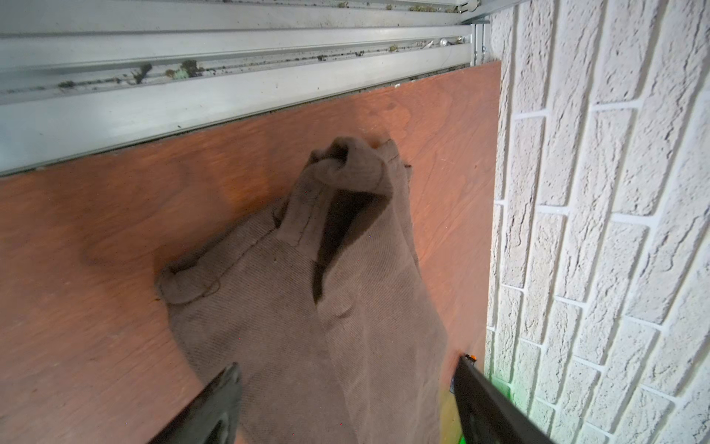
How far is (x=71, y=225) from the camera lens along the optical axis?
9.2 centimetres

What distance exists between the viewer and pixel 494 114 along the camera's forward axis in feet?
1.292

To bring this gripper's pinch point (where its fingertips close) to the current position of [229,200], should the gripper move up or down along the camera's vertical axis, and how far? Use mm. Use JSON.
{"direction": "up", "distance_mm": 64}

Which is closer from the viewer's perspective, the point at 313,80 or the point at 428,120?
the point at 313,80

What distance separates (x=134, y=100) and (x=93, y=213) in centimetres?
5.3

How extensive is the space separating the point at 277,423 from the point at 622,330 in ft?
1.921

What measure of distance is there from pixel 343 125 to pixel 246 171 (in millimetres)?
79

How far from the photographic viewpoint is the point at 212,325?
0.131m

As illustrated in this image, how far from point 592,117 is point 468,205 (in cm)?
19.2

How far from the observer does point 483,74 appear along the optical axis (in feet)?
1.105

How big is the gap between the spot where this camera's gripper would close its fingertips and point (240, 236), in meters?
0.084

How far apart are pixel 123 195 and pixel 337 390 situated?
189mm

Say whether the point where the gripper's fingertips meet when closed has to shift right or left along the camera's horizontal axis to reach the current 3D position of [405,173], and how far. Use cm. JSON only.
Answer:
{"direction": "right", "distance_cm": 5.2}

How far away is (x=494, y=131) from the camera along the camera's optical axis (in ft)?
1.323

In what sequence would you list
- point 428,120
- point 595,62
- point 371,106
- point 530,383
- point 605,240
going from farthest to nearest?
point 530,383, point 605,240, point 595,62, point 428,120, point 371,106

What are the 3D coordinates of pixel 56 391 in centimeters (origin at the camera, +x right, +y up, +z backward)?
(-11.4, -5.9, -9.5)

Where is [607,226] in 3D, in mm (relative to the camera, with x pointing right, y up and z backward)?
(398, 3, -382)

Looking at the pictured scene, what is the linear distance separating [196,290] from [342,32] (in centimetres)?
20.7

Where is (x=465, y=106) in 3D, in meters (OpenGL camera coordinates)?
(0.146, 0.145, -0.315)

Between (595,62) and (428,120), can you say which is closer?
(428,120)

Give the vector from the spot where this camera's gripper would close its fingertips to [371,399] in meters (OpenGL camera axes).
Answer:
(0.021, -0.105, -0.146)

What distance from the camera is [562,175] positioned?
0.390 meters

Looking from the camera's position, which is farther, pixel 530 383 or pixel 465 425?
pixel 530 383

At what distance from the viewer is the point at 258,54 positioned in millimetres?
154

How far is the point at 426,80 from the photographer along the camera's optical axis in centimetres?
24.6

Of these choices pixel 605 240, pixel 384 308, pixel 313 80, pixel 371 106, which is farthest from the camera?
pixel 605 240

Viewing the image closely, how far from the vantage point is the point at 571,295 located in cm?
45.9
